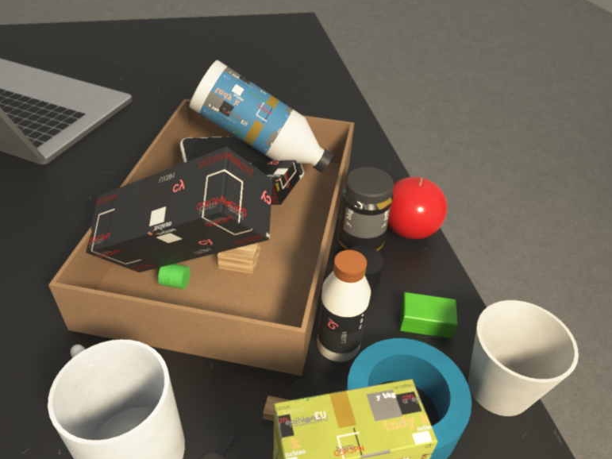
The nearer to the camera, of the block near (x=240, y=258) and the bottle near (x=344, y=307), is the bottle.
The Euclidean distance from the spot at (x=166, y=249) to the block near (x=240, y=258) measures 9.8 centimeters.
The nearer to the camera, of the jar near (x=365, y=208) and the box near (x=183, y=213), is the box.
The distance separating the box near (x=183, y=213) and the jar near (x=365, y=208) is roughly 22.1 centimeters.
